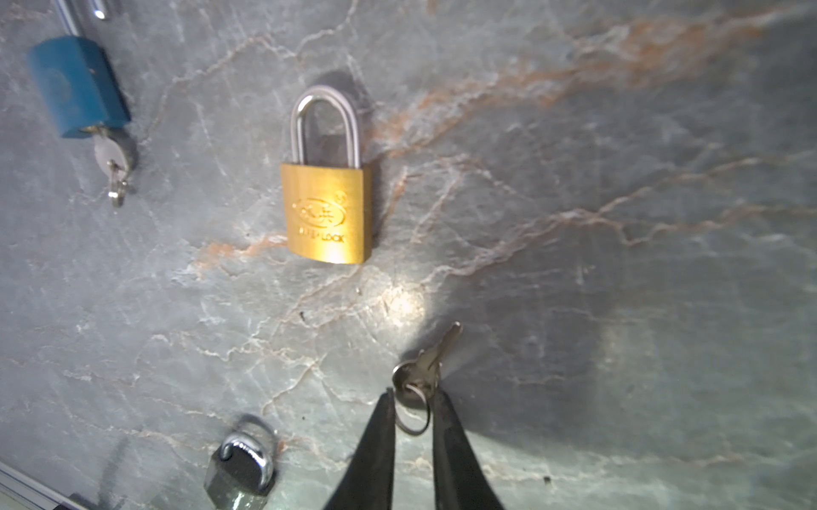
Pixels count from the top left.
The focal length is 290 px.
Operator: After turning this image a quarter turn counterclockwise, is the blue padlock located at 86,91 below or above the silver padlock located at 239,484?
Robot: Below
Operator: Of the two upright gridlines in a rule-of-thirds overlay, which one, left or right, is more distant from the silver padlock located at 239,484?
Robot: Right
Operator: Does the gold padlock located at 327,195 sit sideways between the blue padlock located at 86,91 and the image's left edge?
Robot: No
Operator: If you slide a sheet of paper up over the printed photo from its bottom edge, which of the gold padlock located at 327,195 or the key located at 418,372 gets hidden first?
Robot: The key
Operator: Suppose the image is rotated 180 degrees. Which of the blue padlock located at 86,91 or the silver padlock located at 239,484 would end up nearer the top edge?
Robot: The silver padlock
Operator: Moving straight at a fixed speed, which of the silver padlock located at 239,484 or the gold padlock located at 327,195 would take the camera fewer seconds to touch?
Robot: The gold padlock
